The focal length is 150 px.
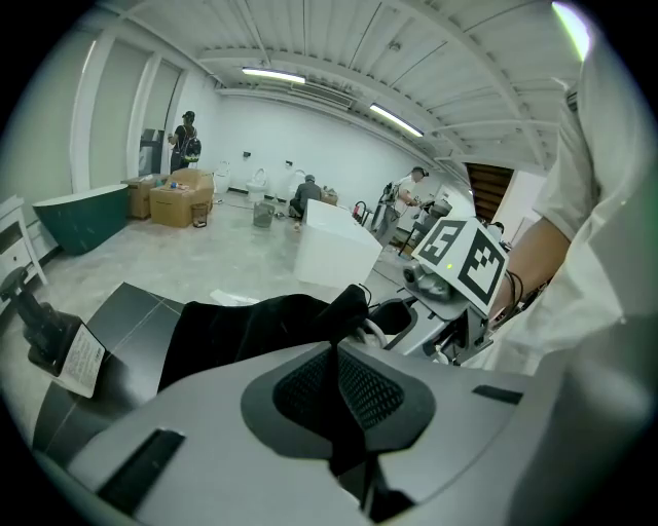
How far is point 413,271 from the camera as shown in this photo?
0.169 meters

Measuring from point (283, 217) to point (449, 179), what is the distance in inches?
200.21

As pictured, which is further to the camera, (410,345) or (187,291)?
(187,291)

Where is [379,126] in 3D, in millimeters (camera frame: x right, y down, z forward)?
(1170, -3396, 2962)

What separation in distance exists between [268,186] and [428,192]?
181.89 inches

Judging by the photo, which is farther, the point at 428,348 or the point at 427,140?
the point at 427,140

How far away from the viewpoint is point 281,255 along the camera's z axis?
1808 millimetres

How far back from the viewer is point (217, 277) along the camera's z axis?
1.167m

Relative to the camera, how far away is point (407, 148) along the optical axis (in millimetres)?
3135

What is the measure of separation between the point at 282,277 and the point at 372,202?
3668mm

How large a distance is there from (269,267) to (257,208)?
3.870 feet

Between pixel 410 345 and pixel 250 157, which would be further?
pixel 250 157

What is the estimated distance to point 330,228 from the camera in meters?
1.396

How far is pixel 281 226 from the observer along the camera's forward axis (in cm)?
252.1

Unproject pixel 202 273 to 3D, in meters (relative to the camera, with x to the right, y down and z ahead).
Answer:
(-1.131, 0.072, 1.124)

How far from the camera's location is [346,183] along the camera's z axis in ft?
12.535

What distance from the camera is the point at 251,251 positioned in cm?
167.1
